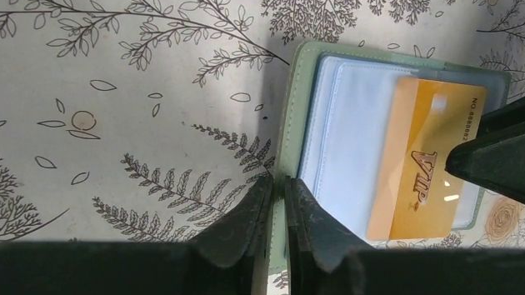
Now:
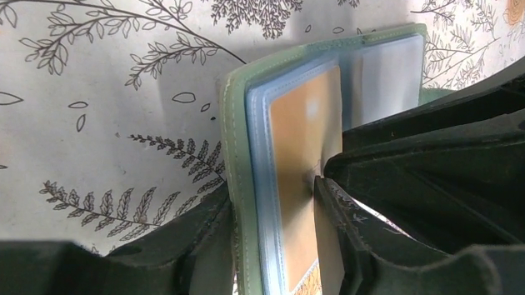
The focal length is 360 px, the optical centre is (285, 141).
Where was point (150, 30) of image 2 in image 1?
[216, 39]
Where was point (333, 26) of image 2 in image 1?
[388, 42]
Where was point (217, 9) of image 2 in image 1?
[275, 23]
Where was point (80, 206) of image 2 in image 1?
[149, 178]
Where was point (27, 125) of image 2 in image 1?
[117, 107]
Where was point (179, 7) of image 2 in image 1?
[242, 21]
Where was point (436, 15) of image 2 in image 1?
[509, 35]
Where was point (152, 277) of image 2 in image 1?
on the gripper
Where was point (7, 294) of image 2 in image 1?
on the gripper
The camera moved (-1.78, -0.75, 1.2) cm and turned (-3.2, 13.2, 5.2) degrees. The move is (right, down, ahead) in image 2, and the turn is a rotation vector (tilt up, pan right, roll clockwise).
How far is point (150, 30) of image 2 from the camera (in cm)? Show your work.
In image 1: (216, 39)
Lens distortion: small
Without the rotation = (216, 39) rotated by (3.2, -13.2, -5.2) degrees = (111, 19)
Disparity in x = 111 - 150 = -39 px
Pixels from centre = 111 - 285 = -174 px
Depth = (focal length × move right - pixels from centre × move ahead) / disparity = (360 × (-1.78) - (-174) × 1.2) / (-39) = (-640.8 - (-208.8)) / (-39) = -432 / (-39) = 11.1 cm
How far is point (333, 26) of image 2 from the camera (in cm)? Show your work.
In image 1: (388, 42)
Lens distortion: small
Without the rotation = (388, 42) rotated by (3.2, -13.2, -5.2) degrees = (293, 19)
Disparity in x = 293 - 333 = -40 px
Pixels from centre = 293 - 285 = 8 px
Depth = (focal length × move right - pixels from centre × move ahead) / disparity = (360 × (-1.78) - 8 × 1.2) / (-40) = (-640.8 - 9.6) / (-40) = -650.4 / (-40) = 16.3 cm
